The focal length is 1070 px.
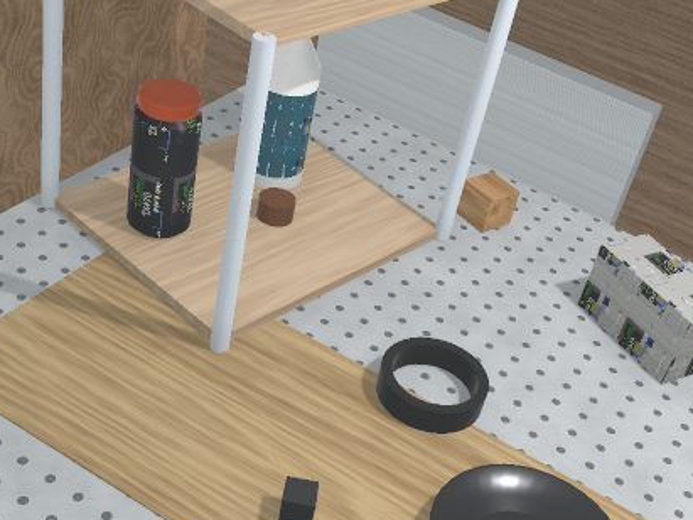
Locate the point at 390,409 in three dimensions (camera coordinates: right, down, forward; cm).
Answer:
(3.7, 12.6, 89.9)

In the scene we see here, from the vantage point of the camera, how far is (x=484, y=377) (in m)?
0.92

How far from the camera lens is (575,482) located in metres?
0.88

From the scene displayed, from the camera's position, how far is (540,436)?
0.91 metres

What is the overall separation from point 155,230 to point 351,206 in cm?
22.1

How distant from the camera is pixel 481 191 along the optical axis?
1.14m

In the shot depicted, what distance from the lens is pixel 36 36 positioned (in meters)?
1.14

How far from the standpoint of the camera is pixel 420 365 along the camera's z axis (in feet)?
3.15

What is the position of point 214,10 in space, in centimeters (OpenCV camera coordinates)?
(-9.6, -18.1, 78.8)

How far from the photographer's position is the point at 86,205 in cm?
104.3

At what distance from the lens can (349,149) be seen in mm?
1245

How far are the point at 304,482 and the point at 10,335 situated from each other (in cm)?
28.8

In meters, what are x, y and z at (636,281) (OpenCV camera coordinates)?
(0.274, 0.020, 1.005)

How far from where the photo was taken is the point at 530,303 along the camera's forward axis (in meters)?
1.07
